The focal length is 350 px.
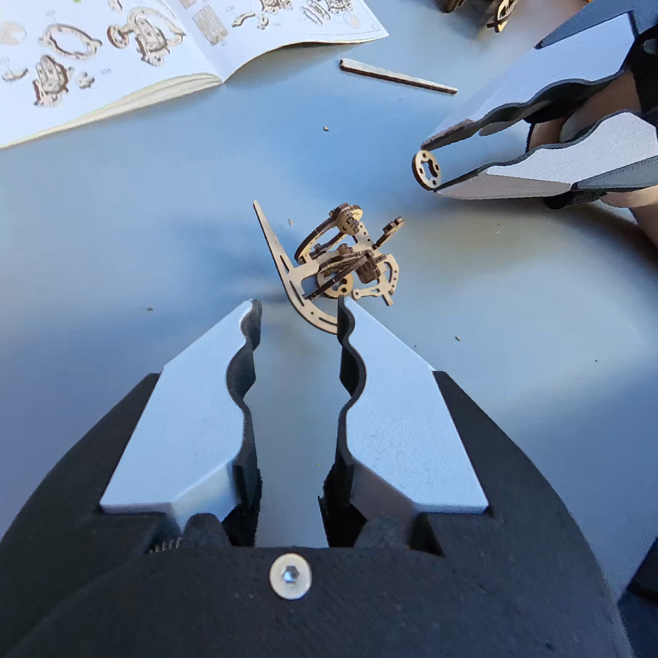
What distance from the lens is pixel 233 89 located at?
0.709ft

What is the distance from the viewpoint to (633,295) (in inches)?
11.31

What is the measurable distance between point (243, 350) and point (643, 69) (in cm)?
24.4

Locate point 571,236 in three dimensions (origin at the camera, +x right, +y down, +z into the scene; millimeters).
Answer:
(180, -70, 283)

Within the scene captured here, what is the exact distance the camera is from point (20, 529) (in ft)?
0.181

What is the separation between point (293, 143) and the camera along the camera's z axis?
22.1 centimetres

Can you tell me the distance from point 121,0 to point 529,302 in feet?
1.020

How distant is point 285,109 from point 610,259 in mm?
268

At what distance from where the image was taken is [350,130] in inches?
9.42

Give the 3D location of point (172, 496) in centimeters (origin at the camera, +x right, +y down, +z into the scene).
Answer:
(-2.9, 3.1, 6.2)

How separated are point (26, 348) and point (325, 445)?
0.472ft

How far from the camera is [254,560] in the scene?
5.1 centimetres

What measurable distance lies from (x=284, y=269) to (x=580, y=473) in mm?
215

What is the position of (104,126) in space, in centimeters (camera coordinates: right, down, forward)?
(-12.4, -11.0, 18.1)

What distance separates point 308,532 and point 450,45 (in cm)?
37.3

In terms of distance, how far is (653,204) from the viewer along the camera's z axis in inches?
10.75

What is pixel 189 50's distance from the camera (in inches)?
7.95

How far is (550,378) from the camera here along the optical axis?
9.35 inches
